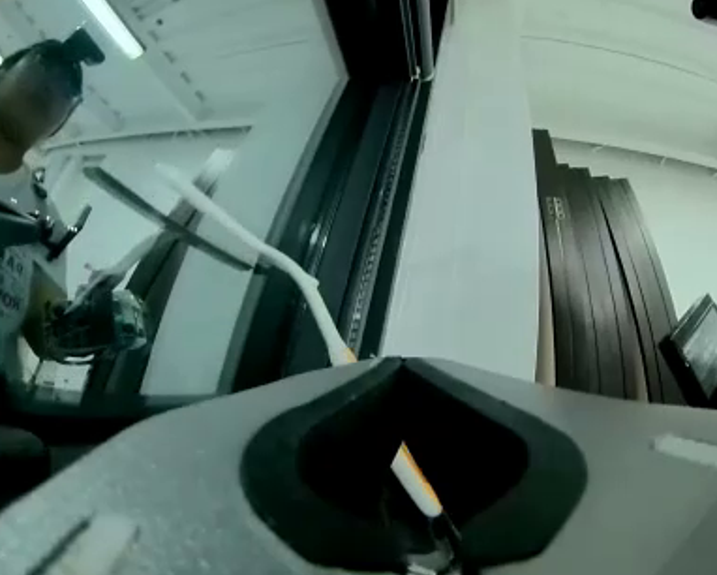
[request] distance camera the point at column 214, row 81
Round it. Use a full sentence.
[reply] The camera is separated from the point at column 214, row 81 by 190 centimeters.
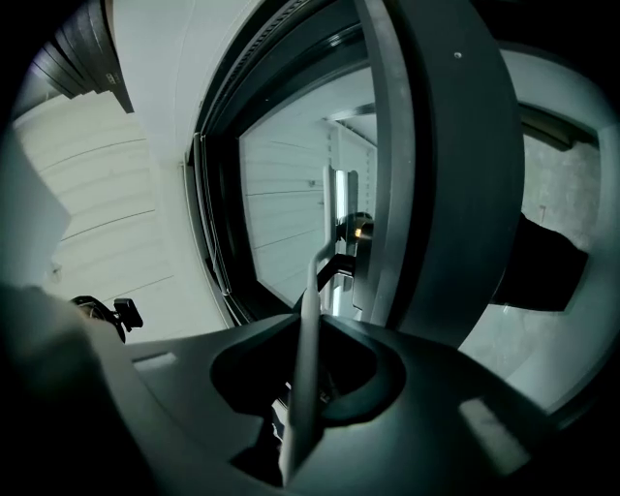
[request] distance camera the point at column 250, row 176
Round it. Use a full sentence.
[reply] The camera is separated from the point at column 250, row 176 by 163 centimeters.
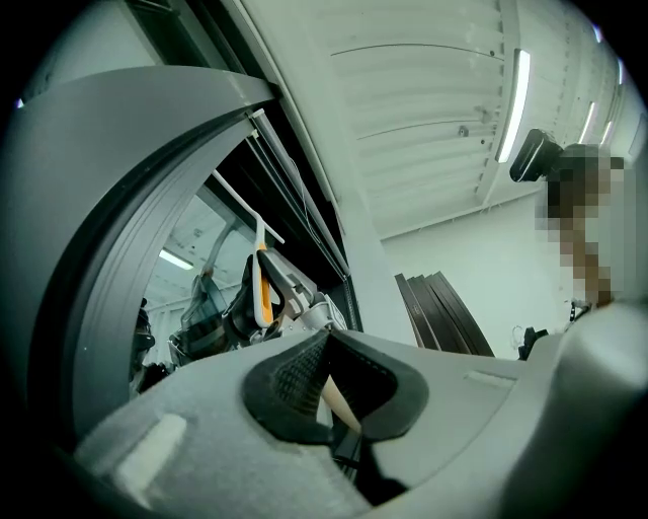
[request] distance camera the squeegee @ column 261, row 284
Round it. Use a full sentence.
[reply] The camera is separated from the squeegee @ column 261, row 284 by 19 centimeters.
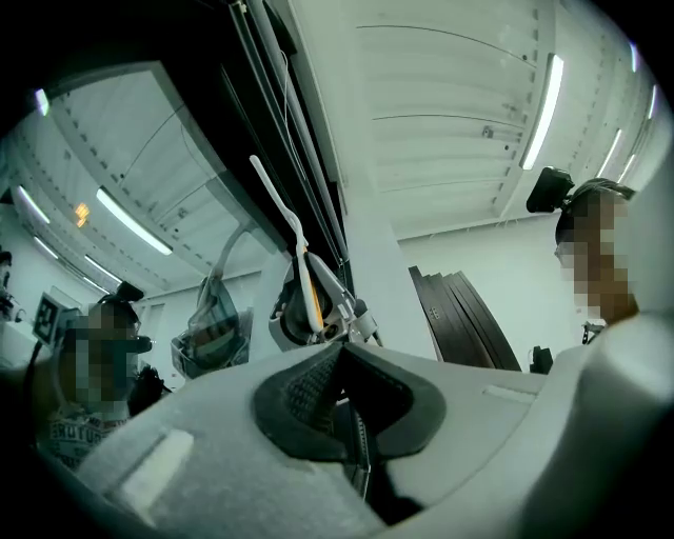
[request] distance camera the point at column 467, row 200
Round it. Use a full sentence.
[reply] The camera is separated from the point at column 467, row 200 by 164 centimeters.
